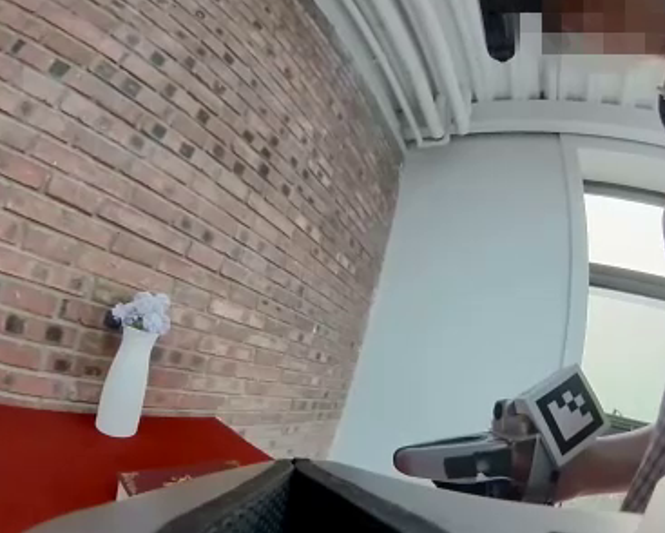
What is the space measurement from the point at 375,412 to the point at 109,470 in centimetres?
136.3

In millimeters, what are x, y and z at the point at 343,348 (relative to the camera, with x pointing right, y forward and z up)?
(64, 1397, -429)

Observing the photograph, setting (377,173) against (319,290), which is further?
(377,173)

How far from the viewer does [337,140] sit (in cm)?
125.9

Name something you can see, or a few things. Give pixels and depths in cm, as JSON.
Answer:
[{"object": "book", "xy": [163, 475], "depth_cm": 25.9}]

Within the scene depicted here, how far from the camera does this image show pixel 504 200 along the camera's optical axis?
1567 mm

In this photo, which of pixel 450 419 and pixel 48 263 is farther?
pixel 450 419

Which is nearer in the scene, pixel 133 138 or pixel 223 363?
pixel 133 138

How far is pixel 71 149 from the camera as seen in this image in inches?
16.31

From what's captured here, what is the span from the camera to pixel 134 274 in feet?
1.775

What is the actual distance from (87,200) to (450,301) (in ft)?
5.200

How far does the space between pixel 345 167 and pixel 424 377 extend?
3.718 feet

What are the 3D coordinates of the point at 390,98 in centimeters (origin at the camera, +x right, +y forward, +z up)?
(38.2, 168.6, 106.4)

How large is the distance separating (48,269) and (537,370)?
1805mm

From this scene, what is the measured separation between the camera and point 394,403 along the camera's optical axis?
1369mm

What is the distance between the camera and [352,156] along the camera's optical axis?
137.3 cm

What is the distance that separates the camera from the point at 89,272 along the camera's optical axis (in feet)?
1.484

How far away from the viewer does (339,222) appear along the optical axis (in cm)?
129.2
